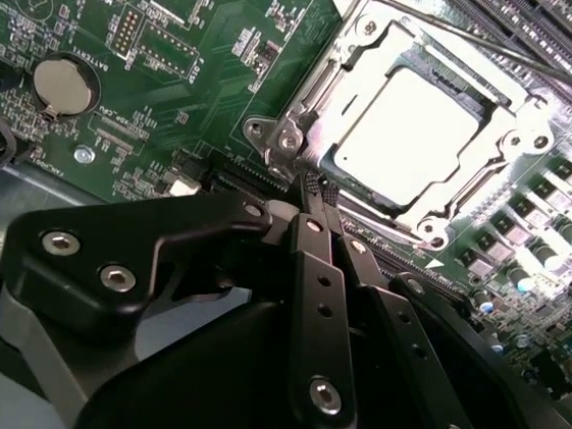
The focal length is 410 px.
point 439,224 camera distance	17 centimeters
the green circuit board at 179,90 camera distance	15 centimeters
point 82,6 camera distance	13 centimeters
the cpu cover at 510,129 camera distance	15 centimeters
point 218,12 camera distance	13 centimeters
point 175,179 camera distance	15 centimeters
